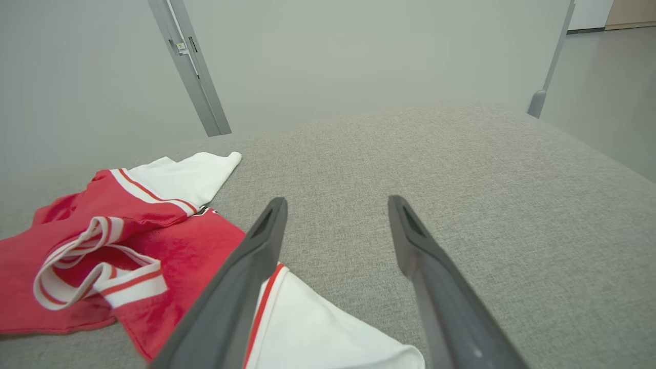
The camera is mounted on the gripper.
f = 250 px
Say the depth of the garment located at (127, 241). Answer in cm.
19.8 centimetres
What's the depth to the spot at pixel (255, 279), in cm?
7.5 centimetres
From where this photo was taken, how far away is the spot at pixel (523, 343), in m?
0.147 metres
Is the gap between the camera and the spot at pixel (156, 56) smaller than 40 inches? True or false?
true
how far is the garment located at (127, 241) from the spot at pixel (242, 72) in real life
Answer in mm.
583 millimetres
